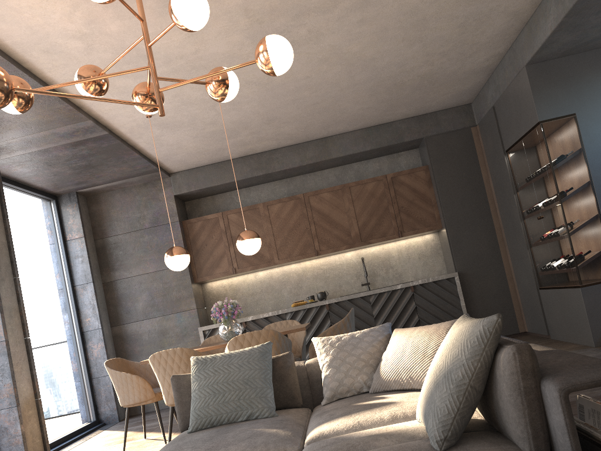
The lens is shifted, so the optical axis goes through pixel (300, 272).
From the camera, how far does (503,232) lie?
6531mm

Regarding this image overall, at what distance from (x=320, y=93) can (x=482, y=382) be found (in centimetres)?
426

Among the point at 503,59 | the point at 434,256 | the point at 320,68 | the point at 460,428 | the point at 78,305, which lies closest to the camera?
the point at 460,428

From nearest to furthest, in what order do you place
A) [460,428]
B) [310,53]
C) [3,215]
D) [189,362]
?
[460,428]
[189,362]
[310,53]
[3,215]

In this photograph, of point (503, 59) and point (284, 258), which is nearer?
point (503, 59)

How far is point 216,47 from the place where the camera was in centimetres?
405

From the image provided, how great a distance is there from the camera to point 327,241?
6916 mm

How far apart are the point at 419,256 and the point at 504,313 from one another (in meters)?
1.34

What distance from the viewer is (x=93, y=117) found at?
481 centimetres

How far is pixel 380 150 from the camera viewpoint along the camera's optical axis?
6.94 metres

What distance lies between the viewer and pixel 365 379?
298 cm

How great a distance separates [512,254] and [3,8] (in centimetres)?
565

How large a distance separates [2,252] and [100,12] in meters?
2.72

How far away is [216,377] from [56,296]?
4079 mm

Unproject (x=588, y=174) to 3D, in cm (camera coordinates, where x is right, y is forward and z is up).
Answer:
(272, 491, 93)

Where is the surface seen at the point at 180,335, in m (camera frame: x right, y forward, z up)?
(-1.59, 6.86, -0.82)

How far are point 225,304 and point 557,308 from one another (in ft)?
11.4

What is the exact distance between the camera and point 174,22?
96.1 inches

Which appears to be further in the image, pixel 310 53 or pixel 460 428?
pixel 310 53

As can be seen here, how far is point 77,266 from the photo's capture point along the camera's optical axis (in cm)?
666

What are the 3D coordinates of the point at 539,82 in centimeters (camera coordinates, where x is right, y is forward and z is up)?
(230, 498, 183)

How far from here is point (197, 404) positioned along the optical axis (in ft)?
9.76

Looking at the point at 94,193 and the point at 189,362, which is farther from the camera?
the point at 94,193
